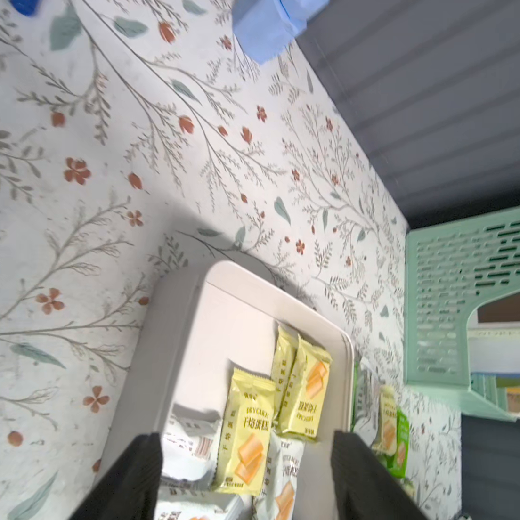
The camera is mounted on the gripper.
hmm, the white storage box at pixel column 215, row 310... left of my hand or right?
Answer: left
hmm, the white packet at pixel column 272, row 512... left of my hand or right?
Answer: right
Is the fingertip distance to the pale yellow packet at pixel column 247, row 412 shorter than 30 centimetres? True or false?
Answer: true
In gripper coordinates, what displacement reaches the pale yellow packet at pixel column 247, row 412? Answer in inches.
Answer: right by 0.2 inches, down by 4.8 inches, forward by 4.6 inches
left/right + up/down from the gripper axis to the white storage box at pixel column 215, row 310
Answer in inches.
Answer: left by 0.8 inches, down by 2.3 inches
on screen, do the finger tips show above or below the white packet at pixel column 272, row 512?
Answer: above
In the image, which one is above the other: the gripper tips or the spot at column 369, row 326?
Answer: the spot at column 369, row 326
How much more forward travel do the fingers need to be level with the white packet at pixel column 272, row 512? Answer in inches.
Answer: approx. 3.2 inches
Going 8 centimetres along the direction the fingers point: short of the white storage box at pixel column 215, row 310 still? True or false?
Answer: true
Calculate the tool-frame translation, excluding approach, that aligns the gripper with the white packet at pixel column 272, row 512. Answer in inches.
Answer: right by 1.0 inches, down by 7.4 inches
